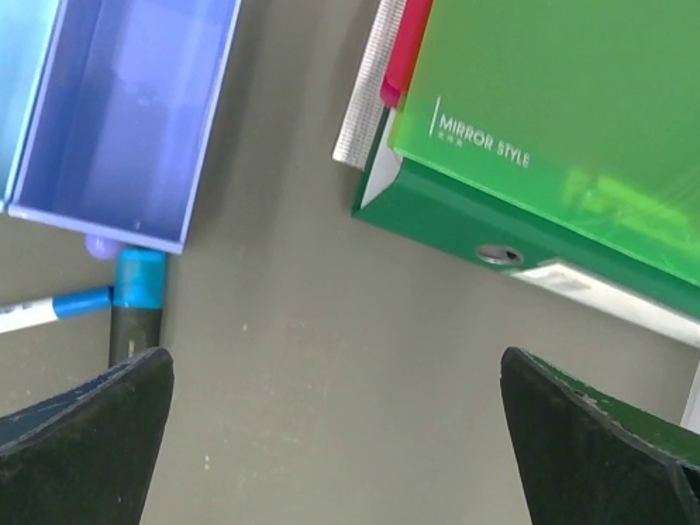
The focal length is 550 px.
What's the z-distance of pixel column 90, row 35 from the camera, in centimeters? 30.9
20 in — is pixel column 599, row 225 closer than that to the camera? Yes
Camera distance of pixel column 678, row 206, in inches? 12.7
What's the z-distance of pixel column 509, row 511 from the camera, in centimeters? 38.9
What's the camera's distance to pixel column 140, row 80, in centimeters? 32.1
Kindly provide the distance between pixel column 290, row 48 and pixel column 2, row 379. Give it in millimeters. 258
